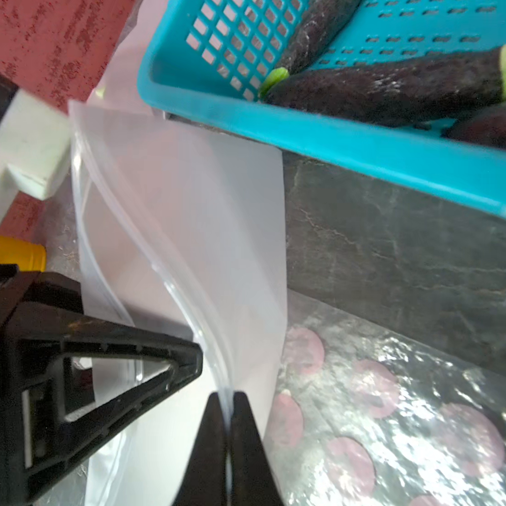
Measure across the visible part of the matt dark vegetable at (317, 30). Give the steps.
Physical size ~ 2.7 cm
Edges: (300, 20), (332, 39)
Size in pixels = sqrt((332 - 300)**2 + (39 - 20)**2) = 37 px
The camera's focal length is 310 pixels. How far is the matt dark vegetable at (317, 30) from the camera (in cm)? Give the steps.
Depth = focal length * physical size / size in pixels = 310 * 2.7 / 37 = 22.6 cm
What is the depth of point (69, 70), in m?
0.556
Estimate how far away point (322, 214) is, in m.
0.211
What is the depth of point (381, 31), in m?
0.218
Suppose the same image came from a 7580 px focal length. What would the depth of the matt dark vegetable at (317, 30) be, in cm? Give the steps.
Depth = focal length * physical size / size in pixels = 7580 * 2.7 / 37 = 553.1 cm
